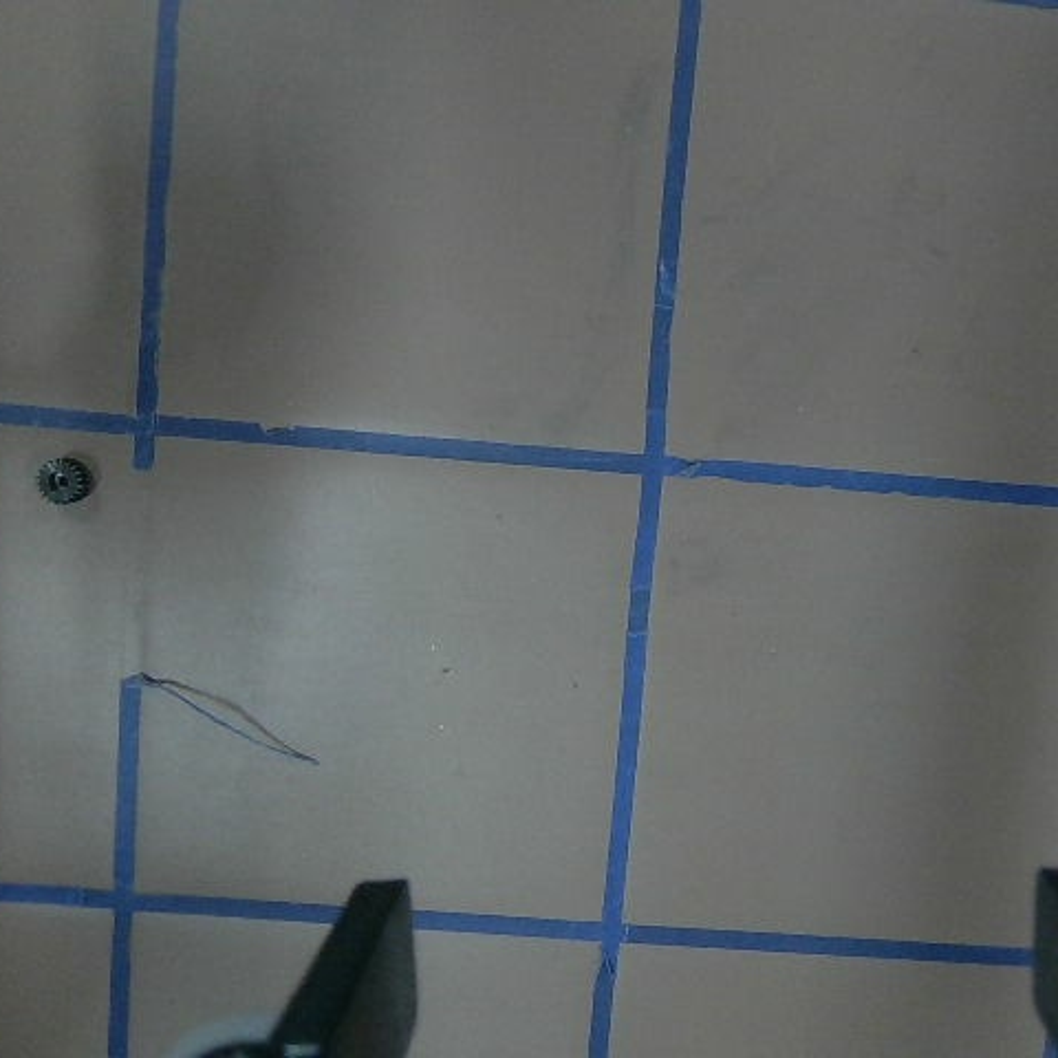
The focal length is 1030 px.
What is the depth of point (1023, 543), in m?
0.514
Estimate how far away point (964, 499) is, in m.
0.511
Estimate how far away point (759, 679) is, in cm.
51.6
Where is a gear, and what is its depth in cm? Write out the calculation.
Pixel: (67, 479)
Edges: (38, 480), (93, 480)
Size in pixels = 93 − 38 = 55 px
True size ≈ 2.5 cm
Depth = focal length × true size ÷ size in pixels = 1030 × 2.5 ÷ 55 = 46.8 cm
